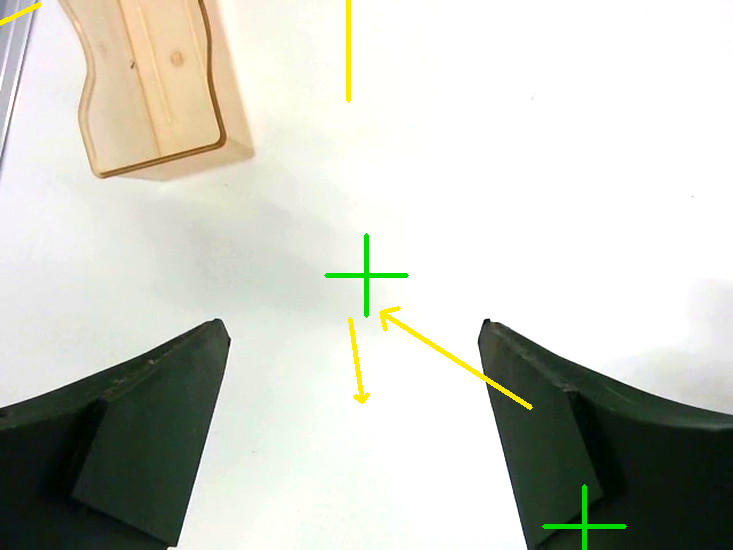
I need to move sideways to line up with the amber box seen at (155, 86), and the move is 139 mm left.
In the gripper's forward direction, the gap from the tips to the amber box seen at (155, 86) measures 214 mm.
